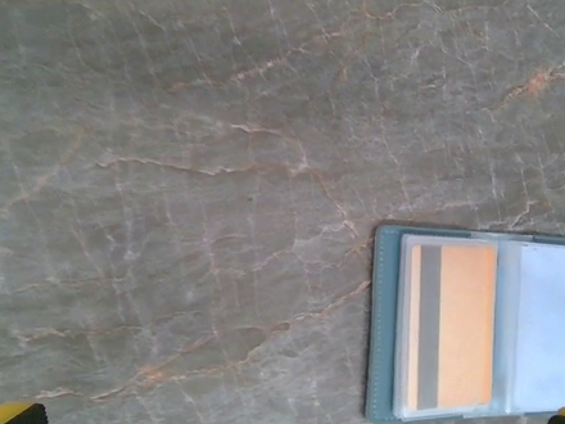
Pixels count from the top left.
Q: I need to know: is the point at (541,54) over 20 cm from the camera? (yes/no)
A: yes
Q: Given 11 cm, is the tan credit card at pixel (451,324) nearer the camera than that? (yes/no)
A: no
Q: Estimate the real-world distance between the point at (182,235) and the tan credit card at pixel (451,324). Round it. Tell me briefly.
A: Just about 15 cm.
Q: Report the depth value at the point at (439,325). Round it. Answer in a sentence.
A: I'd say 26 cm.
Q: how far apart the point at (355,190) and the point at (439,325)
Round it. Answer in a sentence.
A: That's roughly 8 cm.
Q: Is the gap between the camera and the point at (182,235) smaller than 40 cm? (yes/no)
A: yes
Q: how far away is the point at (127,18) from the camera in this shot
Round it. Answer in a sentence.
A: The camera is 24 cm from the point at (127,18).
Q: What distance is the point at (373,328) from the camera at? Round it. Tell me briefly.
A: Roughly 26 cm from the viewpoint.
